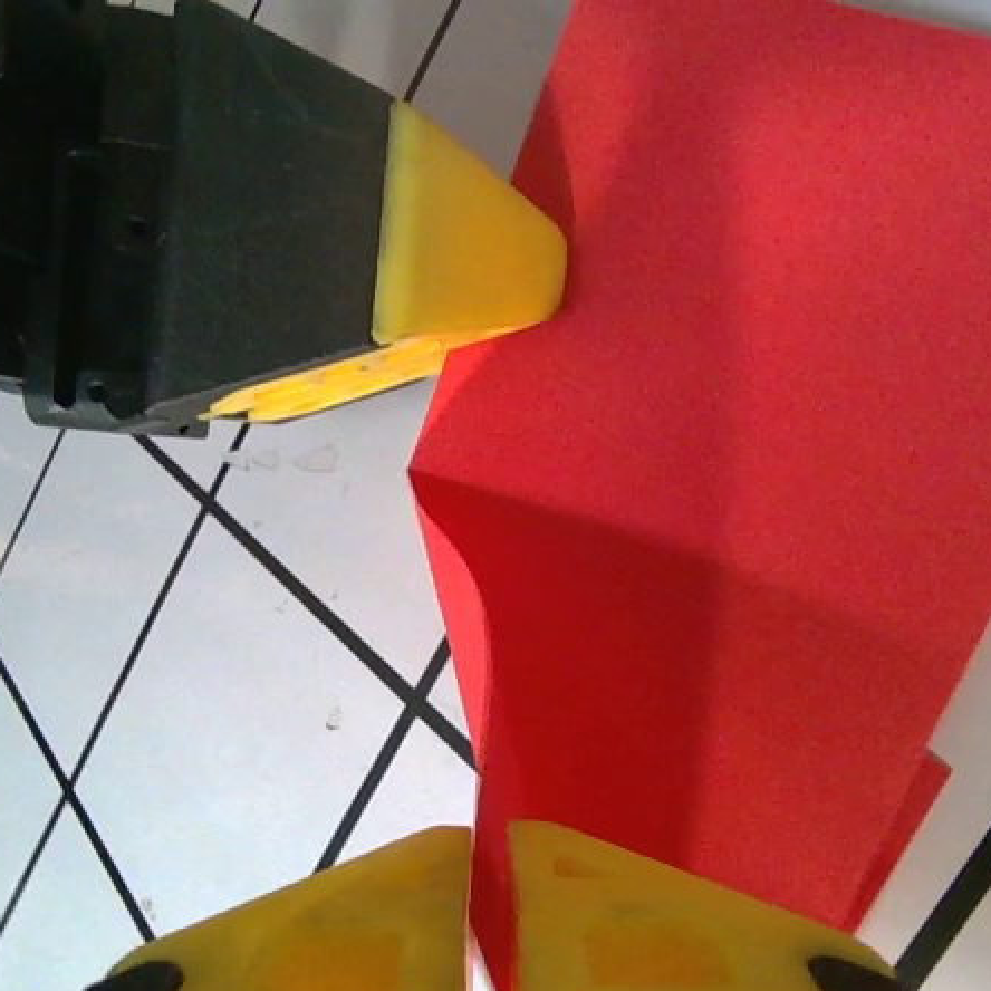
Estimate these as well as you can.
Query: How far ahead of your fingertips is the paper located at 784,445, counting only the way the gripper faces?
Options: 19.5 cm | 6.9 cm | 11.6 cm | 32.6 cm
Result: 6.9 cm
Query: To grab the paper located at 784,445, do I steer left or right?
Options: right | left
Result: right
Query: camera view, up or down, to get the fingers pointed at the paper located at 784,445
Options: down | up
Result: up
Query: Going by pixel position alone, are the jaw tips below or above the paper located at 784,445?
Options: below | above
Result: below
